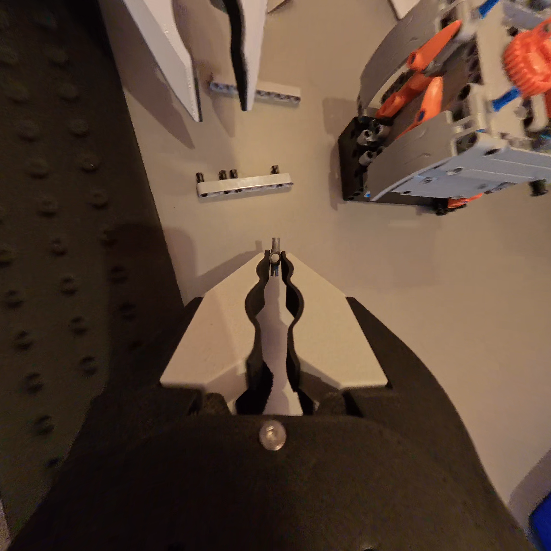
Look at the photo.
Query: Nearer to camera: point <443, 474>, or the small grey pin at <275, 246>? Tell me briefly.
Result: The closer one is point <443, 474>.
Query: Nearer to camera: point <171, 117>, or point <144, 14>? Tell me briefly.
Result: The closer one is point <144, 14>.
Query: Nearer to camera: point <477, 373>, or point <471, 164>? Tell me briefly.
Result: The closer one is point <471, 164>.
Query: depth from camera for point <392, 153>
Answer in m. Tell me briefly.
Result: Maybe 0.14 m.
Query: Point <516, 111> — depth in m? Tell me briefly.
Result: I'd estimate 0.11 m.
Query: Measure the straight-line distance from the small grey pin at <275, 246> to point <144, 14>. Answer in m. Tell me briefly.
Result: They're about 0.12 m apart.
